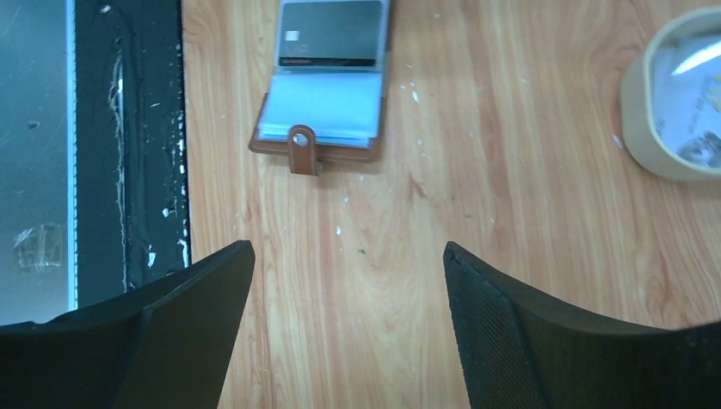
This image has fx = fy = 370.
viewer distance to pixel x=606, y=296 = 10.3 in
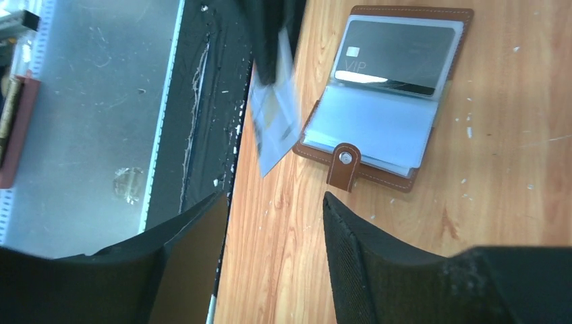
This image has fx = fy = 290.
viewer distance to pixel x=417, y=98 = 9.2 in
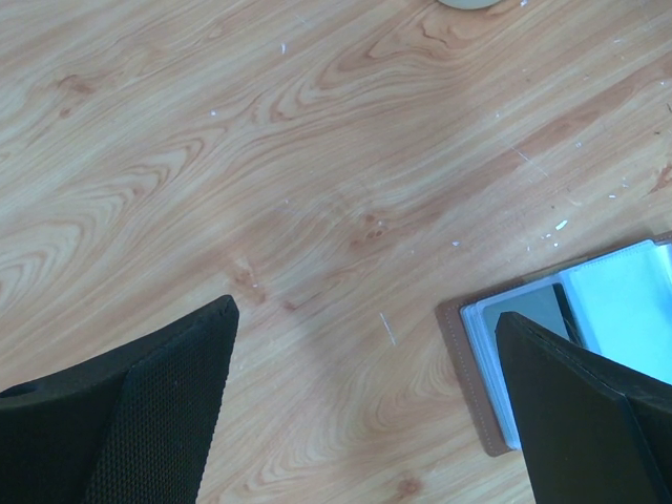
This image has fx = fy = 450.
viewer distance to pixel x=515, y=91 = 11.5 in
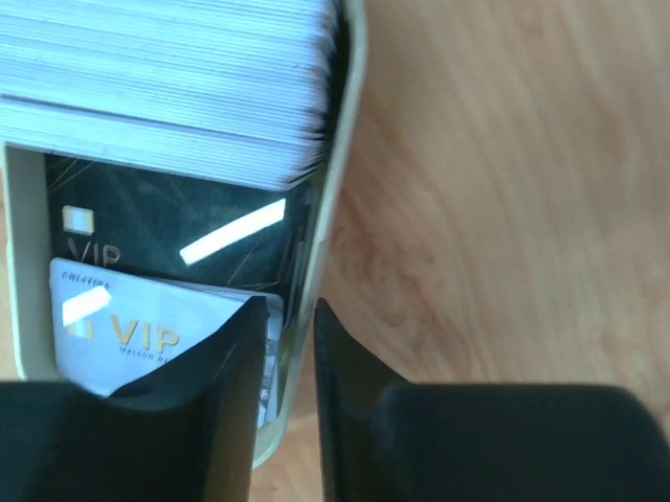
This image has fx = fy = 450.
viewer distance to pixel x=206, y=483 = 2.4 in
